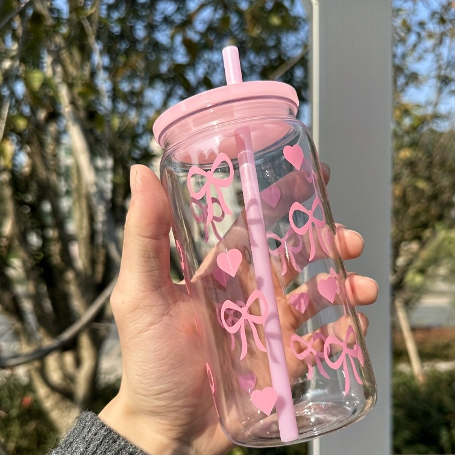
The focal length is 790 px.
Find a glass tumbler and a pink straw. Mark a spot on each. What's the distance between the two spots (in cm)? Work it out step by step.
Glass tumbler: pixel (262, 265), depth ≈ 34.3 cm
Pink straw: pixel (261, 263), depth ≈ 34.2 cm
Gap in the image plane ≈ 0.1 cm
Depth gap = 34.3 - 34.2 = 0.1 cm
Distance = sqrt(gap in the image plane^2 + depth gap^2) = sqrt(0.1^2 + 0.1^2) = 0.1 cm
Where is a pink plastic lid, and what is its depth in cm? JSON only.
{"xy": [224, 99], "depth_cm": 32.3}
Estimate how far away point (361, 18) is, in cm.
38.2
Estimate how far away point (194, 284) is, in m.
0.38
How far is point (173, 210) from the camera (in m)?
0.38
